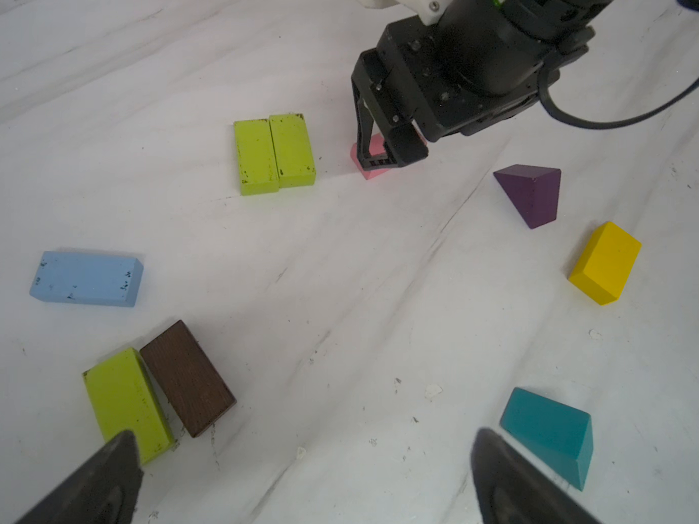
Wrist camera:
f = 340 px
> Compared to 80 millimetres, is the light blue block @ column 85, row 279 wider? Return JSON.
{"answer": false}
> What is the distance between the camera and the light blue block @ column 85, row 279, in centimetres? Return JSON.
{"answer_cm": 22}
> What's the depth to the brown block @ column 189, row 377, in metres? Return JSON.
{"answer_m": 0.20}
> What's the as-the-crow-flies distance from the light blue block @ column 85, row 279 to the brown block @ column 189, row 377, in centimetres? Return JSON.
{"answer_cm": 9}
